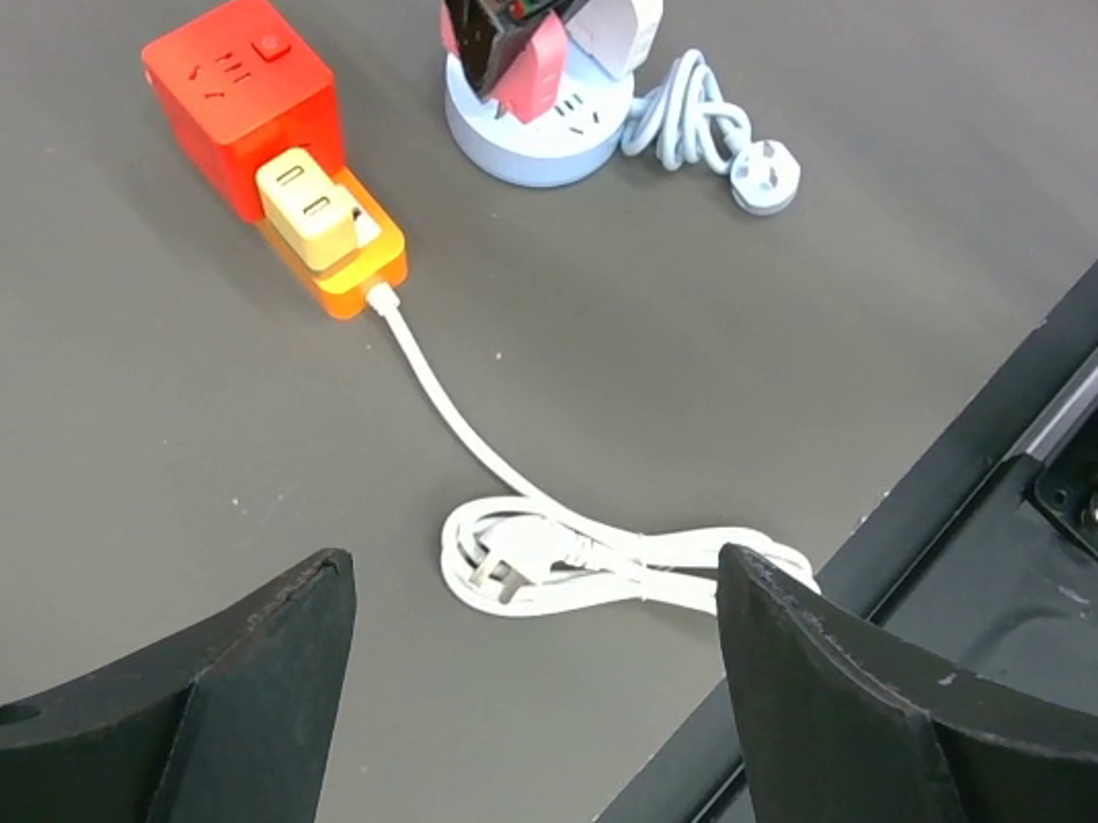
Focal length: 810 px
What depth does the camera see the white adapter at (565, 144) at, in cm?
41.3
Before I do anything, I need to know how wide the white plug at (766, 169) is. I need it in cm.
3.6
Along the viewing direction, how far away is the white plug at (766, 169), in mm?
430
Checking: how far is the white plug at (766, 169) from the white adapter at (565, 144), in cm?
11.1
